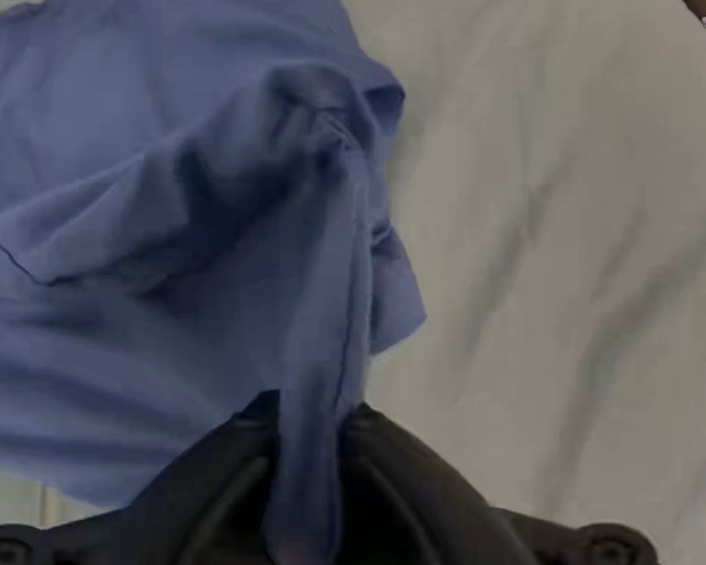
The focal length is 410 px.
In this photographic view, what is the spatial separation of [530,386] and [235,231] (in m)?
0.132

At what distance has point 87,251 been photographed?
137 millimetres

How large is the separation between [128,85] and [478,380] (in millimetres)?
210

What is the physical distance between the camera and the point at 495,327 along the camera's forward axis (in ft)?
0.524

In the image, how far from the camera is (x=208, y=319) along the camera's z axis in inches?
5.60

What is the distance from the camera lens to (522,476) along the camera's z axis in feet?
0.477

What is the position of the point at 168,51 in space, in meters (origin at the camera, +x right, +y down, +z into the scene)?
(-0.091, -0.115, 0.165)

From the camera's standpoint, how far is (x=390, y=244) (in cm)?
16.4

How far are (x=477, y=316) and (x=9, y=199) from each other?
22.5 cm

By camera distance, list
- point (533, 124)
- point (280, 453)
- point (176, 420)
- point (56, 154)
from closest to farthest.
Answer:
point (280, 453) < point (176, 420) < point (56, 154) < point (533, 124)

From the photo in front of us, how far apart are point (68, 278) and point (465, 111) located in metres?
0.198

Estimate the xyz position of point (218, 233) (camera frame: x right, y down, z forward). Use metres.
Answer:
(-0.051, -0.018, 0.146)

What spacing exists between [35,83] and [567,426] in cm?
32.2

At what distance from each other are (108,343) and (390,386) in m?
0.110

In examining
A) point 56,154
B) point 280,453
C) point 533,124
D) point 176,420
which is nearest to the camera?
point 280,453

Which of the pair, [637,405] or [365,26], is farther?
[365,26]

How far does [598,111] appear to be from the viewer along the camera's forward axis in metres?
0.188

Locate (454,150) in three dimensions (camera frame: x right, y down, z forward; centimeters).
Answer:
(4.8, -6.0, 17.9)

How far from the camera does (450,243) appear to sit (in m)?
0.168

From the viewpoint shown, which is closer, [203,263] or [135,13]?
[203,263]

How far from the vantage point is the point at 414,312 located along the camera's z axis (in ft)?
0.522

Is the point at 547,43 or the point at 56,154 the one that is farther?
the point at 547,43

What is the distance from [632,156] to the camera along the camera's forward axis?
18.2 cm
